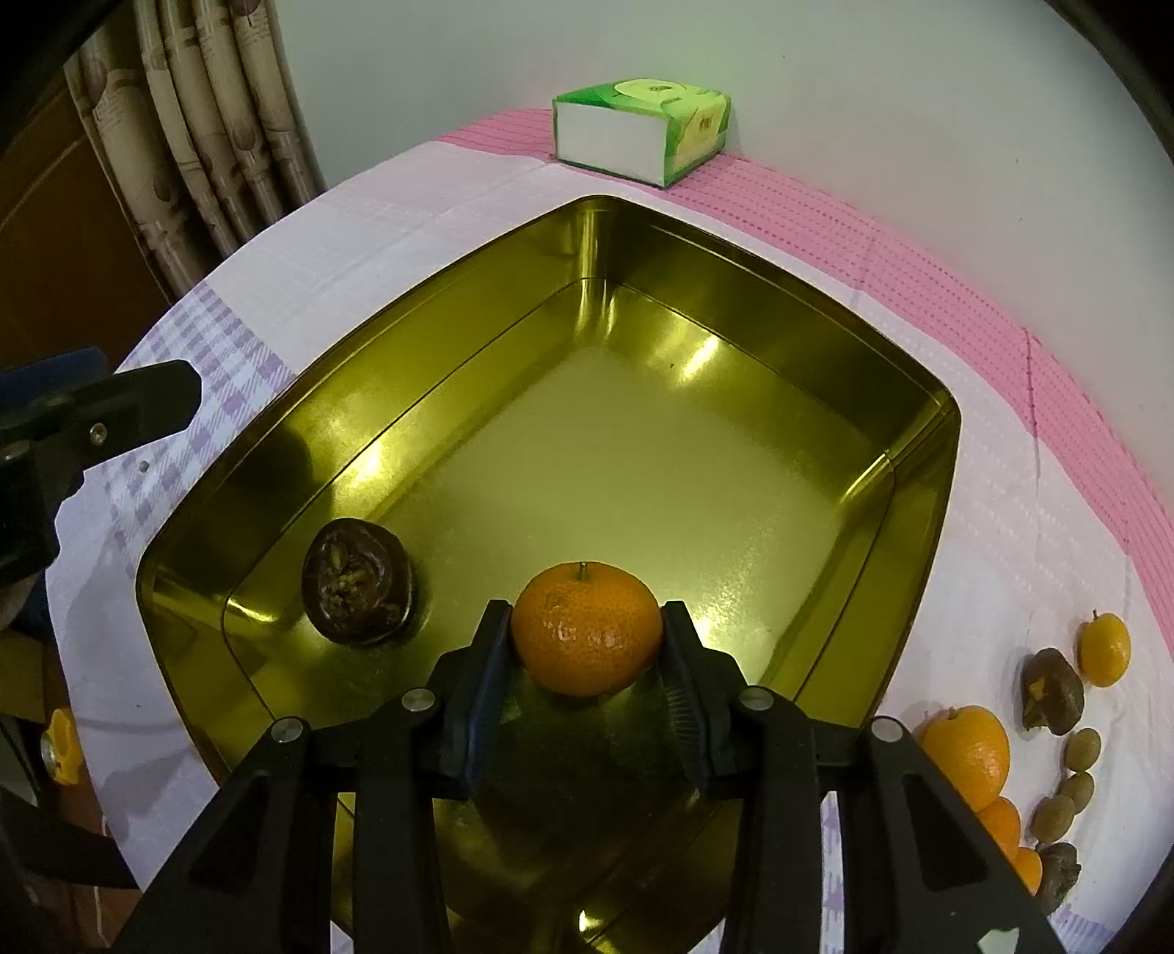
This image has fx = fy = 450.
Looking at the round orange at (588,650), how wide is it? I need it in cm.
3.6 cm
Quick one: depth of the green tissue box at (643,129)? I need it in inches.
9.0 in
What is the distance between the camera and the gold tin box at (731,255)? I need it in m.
0.150 m
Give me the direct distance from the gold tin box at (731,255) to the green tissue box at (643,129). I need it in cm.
17.3 cm
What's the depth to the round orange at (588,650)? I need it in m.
0.097 m
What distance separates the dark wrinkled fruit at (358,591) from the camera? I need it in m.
0.116 m
